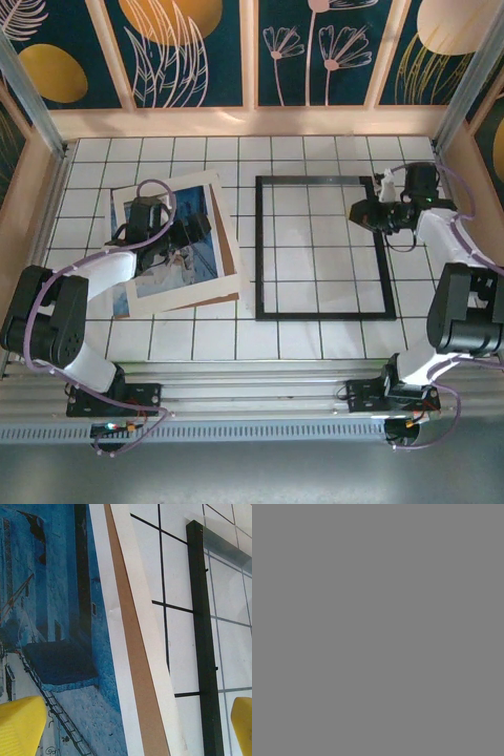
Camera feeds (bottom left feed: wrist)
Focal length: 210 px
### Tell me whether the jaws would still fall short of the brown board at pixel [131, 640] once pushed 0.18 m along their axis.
no

